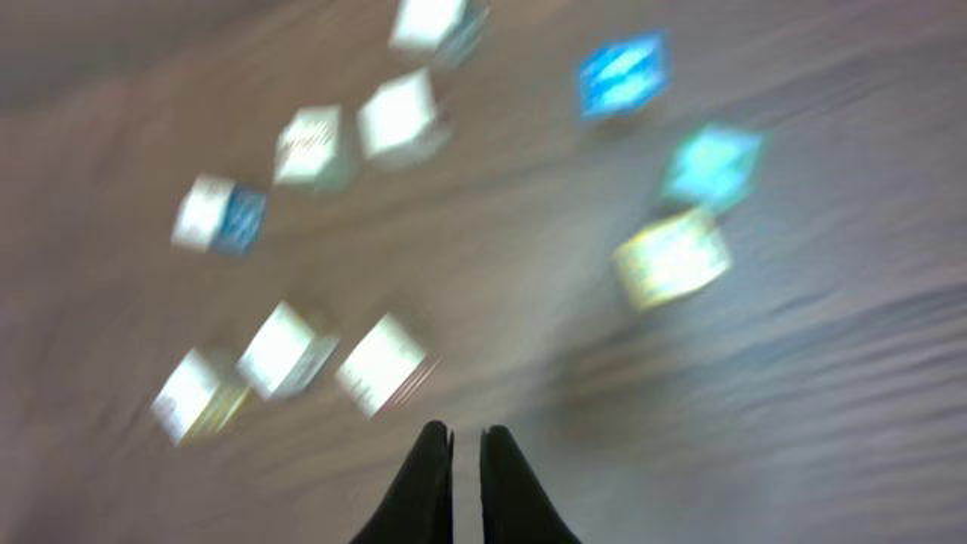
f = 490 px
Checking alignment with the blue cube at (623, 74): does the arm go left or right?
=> right
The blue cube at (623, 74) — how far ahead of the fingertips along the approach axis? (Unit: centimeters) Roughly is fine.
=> 17
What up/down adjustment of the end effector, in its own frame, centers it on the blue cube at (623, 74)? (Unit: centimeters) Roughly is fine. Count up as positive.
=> 6
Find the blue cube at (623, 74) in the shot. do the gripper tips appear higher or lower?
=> lower
